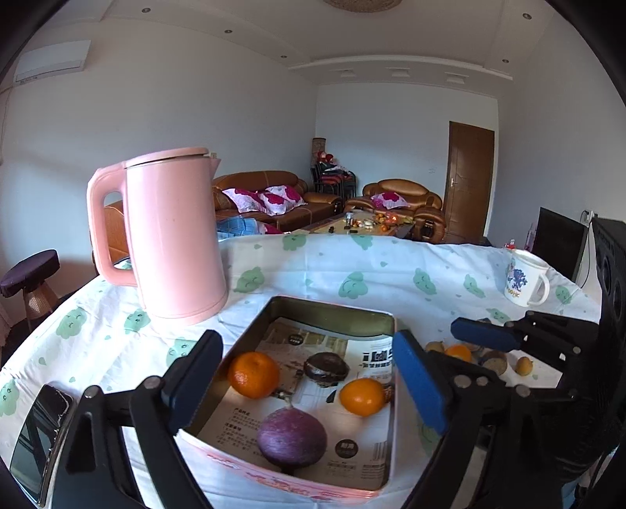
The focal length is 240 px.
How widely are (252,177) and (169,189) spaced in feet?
9.57

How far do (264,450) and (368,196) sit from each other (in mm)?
3927

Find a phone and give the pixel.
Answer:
(35, 435)

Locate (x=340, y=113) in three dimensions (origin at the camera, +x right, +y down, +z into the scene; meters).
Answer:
(0.663, -2.971, 3.883)

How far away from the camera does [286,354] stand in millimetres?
257

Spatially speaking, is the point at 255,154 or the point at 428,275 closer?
the point at 428,275

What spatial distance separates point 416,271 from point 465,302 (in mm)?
118

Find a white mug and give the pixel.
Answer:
[524, 282]

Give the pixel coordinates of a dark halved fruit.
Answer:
[326, 368]

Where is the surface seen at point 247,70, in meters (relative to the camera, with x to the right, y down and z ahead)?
(-0.832, -2.766, 2.425)

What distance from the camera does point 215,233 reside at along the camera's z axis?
1.049 feet

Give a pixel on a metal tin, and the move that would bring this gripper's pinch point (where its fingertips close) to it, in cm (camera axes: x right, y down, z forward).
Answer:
(333, 309), offset (3.2, 1.5, 14.8)

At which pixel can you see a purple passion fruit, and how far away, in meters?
[292, 437], 0.123 meters

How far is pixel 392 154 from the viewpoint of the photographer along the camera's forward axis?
3.76m

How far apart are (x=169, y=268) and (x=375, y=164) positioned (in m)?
4.39

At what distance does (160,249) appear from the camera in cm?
25.5

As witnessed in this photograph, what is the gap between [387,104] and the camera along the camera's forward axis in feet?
11.28

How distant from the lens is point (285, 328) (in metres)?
0.29

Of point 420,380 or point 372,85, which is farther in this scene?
point 372,85

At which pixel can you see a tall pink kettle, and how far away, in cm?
(172,235), 25.6 cm

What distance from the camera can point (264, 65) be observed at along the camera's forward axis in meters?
2.63

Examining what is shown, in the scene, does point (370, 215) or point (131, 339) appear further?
point (370, 215)

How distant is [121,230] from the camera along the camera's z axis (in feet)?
3.28
